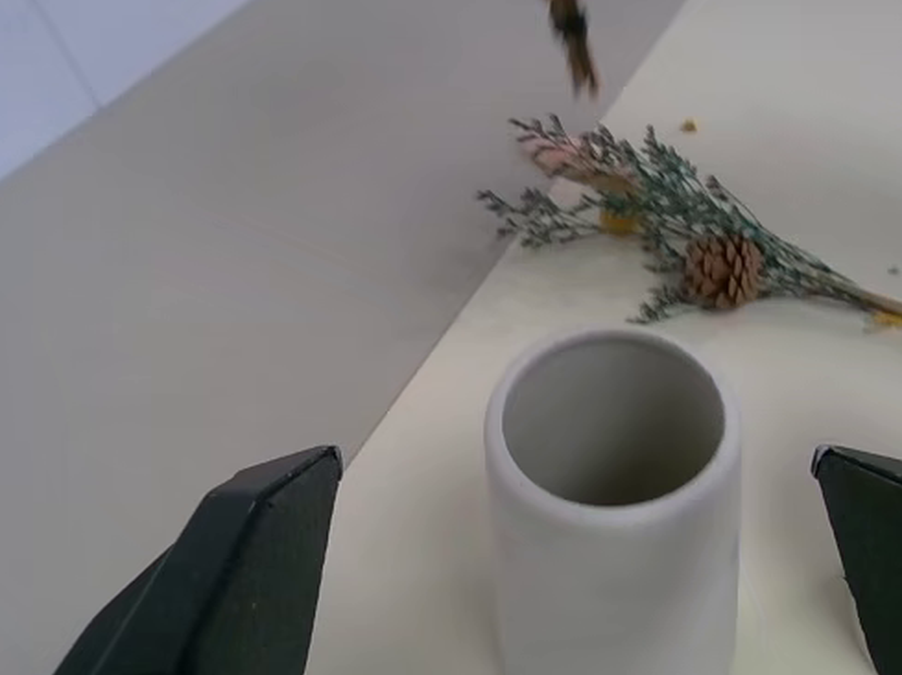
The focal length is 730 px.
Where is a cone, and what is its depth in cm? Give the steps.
Position in the image: (723, 264)
Edges: (685, 272), (760, 272)
Span in the image = 760 − 685 = 75 px
True span ≈ 3.5 cm
Distance from the camera = focal length × true span ÷ span in the image = 730 × 3.5 ÷ 75 = 34.1 cm
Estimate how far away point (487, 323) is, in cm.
37.1
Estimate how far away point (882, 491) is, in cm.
8.8
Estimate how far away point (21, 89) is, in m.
0.48
